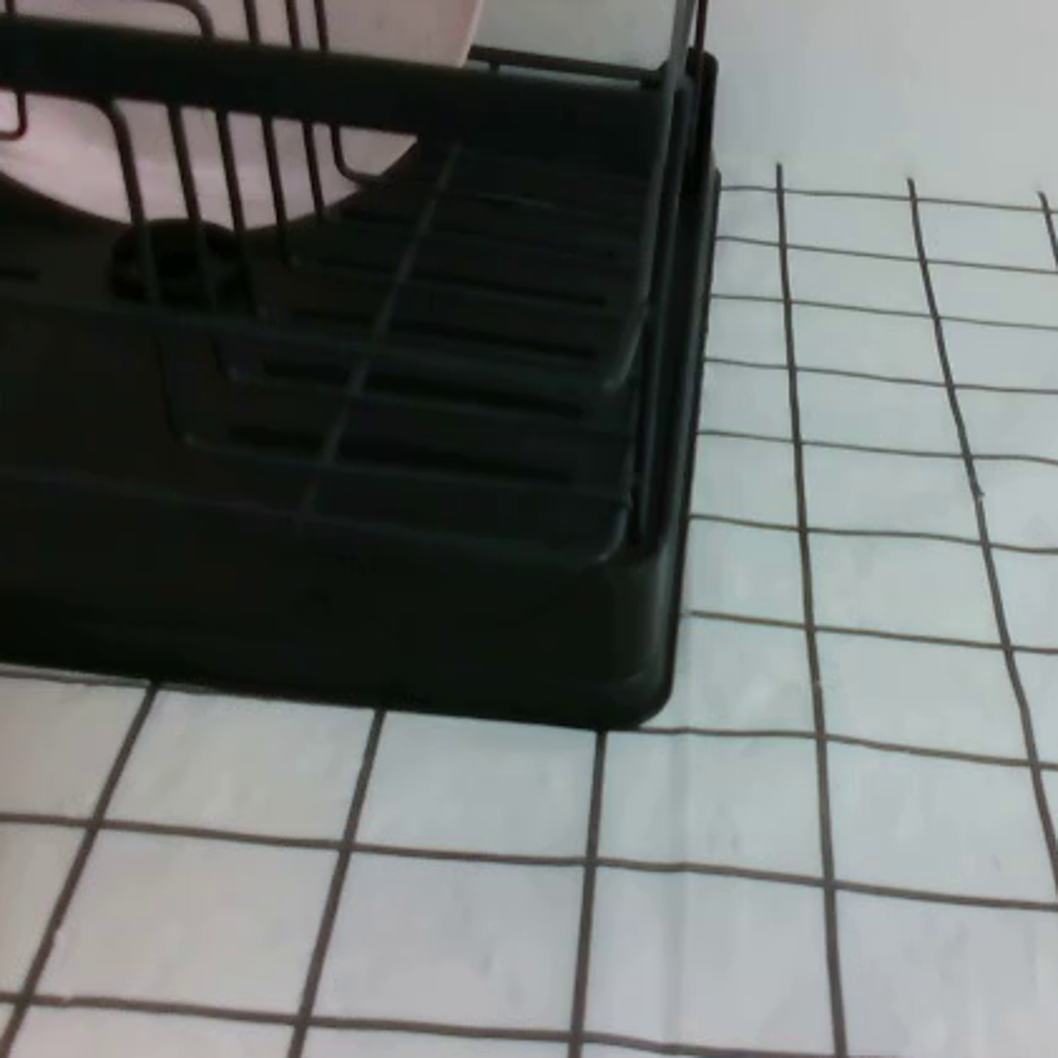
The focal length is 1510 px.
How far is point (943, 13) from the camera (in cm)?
56.3
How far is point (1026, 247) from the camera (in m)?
0.572
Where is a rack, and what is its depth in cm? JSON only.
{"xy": [358, 453], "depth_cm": 37.7}
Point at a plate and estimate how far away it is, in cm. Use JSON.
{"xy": [385, 13], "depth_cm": 48.4}
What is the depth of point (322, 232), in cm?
48.8
